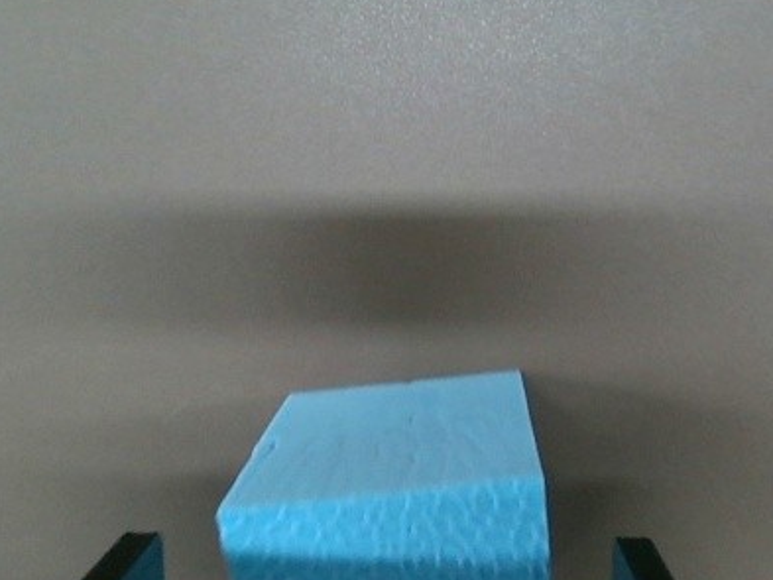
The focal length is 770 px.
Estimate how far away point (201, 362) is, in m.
0.186
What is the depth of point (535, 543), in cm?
13.2
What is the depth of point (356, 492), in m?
0.133
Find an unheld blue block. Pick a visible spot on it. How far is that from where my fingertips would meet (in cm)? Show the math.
Where the fingertips would meet: at (391, 552), depth ~ 16.4 cm
Unheld blue block: at (382, 520), depth ~ 13.2 cm
Ahead = object depth - fingertip depth = 13.2 - 16.4 = -3.2 cm
Right of the fingertips ~ 0.1 cm
Down from the fingertips ~ -1.8 cm
Straight-line distance = sqrt(ahead**2 + right**2 + down**2) = sqrt((-3.2)**2 + 0.1**2 + (-1.8)**2) = 3.7 cm
